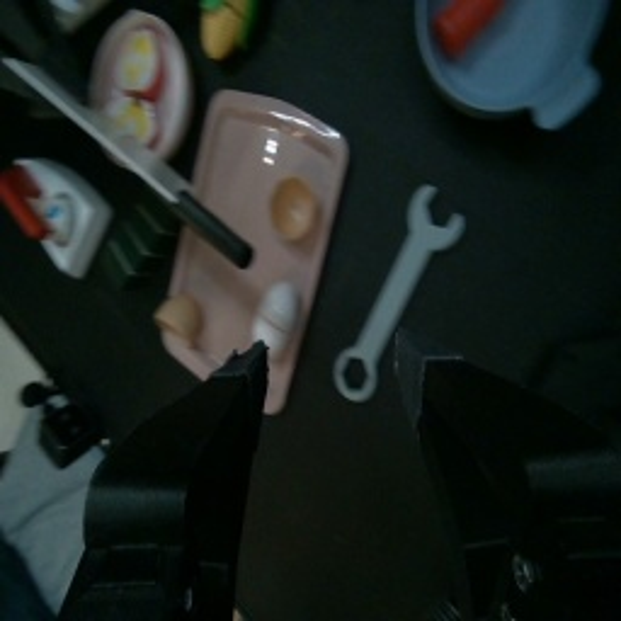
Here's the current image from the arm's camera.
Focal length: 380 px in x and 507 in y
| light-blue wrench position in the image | column 396, row 294 |
